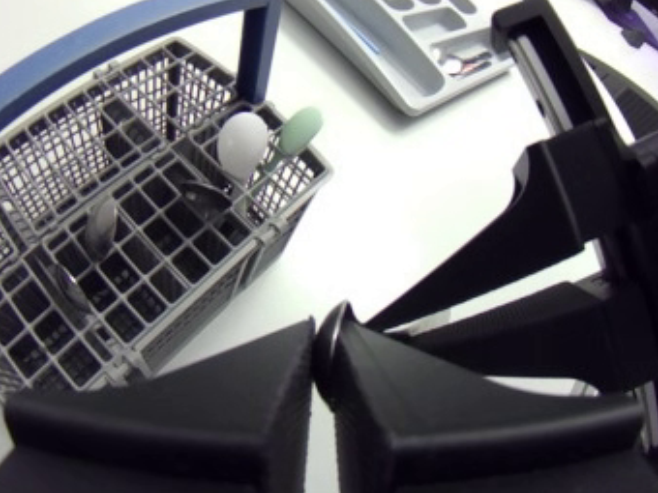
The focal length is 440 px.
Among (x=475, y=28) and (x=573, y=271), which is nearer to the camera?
(x=573, y=271)

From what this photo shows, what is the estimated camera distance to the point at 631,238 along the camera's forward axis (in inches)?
3.96

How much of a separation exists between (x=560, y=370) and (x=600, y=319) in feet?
0.057

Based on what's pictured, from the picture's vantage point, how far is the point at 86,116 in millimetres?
216

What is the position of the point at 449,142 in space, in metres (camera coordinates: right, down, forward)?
(0.137, -0.117, 0.473)

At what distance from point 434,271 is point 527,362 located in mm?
37

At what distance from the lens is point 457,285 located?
4.66 inches

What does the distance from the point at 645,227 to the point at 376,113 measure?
15.31 inches

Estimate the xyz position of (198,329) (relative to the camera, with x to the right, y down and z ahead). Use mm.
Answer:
(-88, 57, 286)

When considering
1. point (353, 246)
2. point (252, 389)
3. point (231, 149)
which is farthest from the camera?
point (353, 246)

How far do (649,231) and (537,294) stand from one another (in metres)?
0.041

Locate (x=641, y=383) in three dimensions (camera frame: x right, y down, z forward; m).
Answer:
(0.089, 0.041, 0.098)

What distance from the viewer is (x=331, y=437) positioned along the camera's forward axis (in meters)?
0.304

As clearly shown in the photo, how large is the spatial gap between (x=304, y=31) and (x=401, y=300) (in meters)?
0.448

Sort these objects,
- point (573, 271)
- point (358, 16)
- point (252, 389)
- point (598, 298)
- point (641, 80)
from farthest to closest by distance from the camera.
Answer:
point (641, 80) → point (358, 16) → point (573, 271) → point (598, 298) → point (252, 389)

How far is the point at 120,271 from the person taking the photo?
7.75 inches

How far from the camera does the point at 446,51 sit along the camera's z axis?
53.1cm

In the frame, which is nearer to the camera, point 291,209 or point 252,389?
point 252,389

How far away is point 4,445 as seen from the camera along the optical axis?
22.4 centimetres

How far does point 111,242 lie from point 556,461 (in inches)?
7.73

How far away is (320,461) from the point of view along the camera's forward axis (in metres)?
0.295

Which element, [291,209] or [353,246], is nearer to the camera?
[291,209]

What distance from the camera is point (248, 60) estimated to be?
0.734 ft
